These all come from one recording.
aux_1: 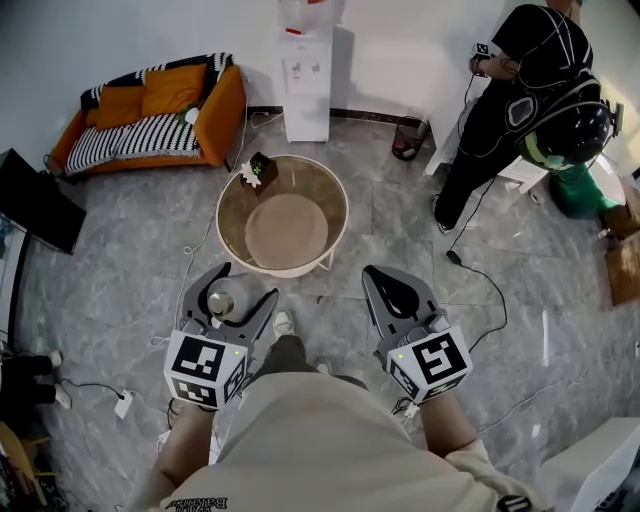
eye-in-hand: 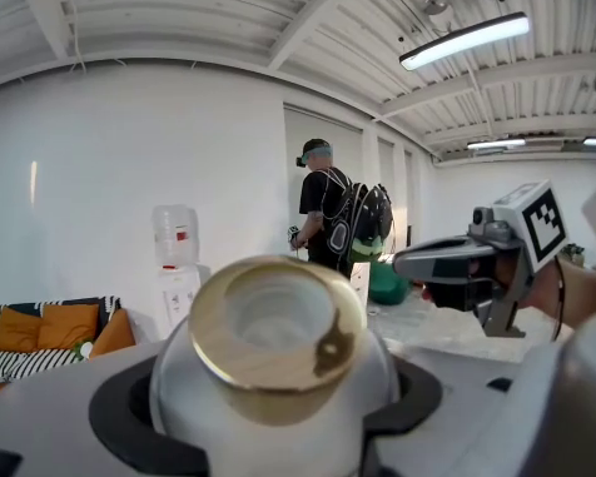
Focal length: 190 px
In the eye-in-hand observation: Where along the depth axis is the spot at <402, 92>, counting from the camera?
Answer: 2.24 meters
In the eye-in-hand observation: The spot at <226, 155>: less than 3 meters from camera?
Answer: Yes
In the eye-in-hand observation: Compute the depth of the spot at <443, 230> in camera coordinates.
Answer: 4.44 meters
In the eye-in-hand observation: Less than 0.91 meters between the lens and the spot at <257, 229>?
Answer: No
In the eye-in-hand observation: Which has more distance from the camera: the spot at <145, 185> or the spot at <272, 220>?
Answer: The spot at <272, 220>
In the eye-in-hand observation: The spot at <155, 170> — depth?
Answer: 1.27 meters
